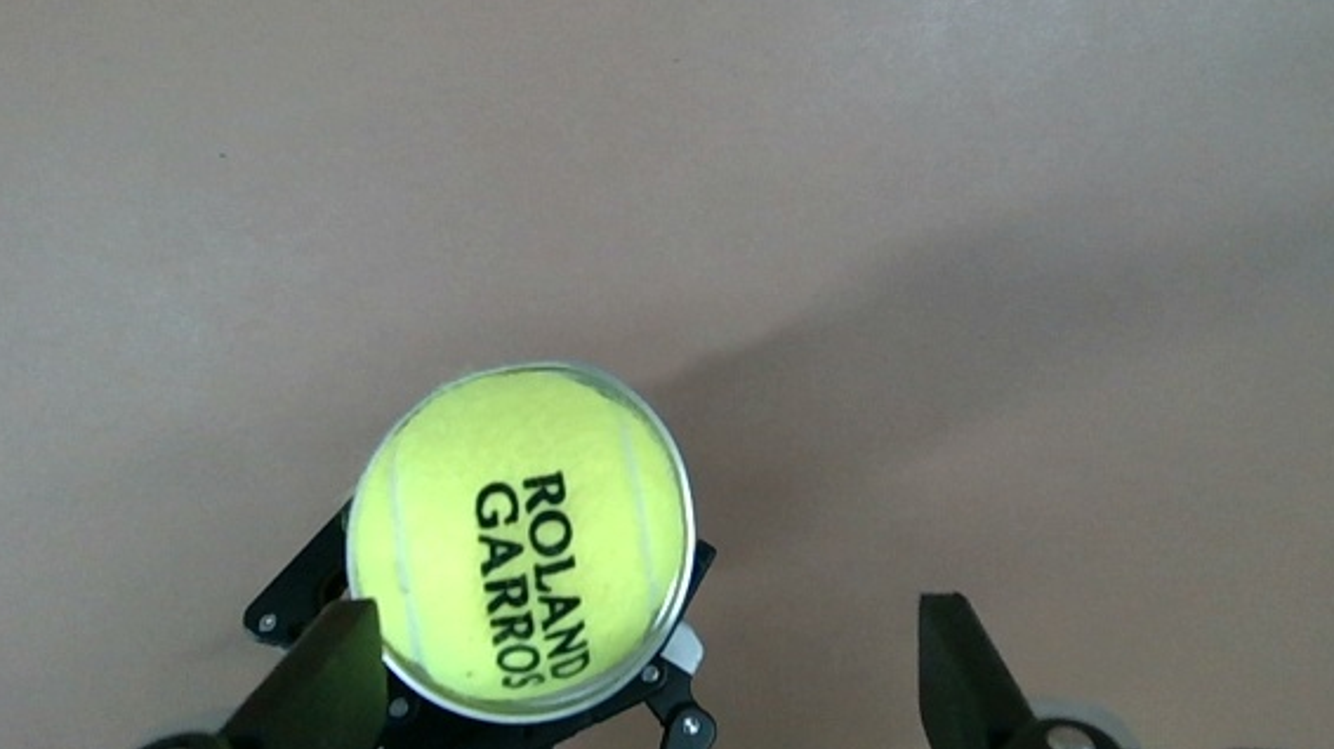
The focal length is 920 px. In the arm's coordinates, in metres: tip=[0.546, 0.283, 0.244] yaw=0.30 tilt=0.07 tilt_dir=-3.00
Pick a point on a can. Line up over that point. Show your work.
Can: pixel (654, 443)
Where the gripper would land: (674, 531)
Offset right in the image ≈ -0.005 m
Offset up in the image ≈ 0.018 m
Image right, in the arm's axes = (cos(yaw), sin(yaw)) = (cos(0.30), sin(0.30)) = (0.955, 0.296)
Image up, in the arm's axes = (-sin(yaw), cos(yaw)) = (-0.296, 0.955)
Move = offset right · image right + offset up · image up = -0.005 · (0.955, 0.296) + 0.018 · (-0.296, 0.955) = (-0.010, 0.016) m
Goal = tip + move = (0.546, 0.283) + (-0.010, 0.016) = (0.536, 0.299) m
Distance to move = √((-0.010)² + 0.016²) = 0.019 m
Lined up already (within 0.02 m)? 0.019 < 0.02, so yes
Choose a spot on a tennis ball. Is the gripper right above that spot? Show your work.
Tennis ball: pixel (522, 540)
Where the gripper would land: (674, 531)
Offset right in the image ≈ -0.032 m
Offset up in the image ≈ 0.002 m
Image right, in the arm's axes = (cos(yaw), sin(yaw)) = (cos(0.30), sin(0.30)) = (0.955, 0.296)
Image up, in the arm's axes = (-sin(yaw), cos(yaw)) = (-0.296, 0.955)
Move = offset right · image right + offset up · image up = -0.032 · (0.955, 0.296) + 0.002 · (-0.296, 0.955) = (-0.031, -0.008) m
Goal = tip + move = (0.546, 0.283) + (-0.031, -0.008) = (0.515, 0.275) m
Distance to move = √((-0.031)² + (-0.008)²) = 0.032 m
Lined up (within 0.02 m)? 0.032 ≥ 0.02, so no
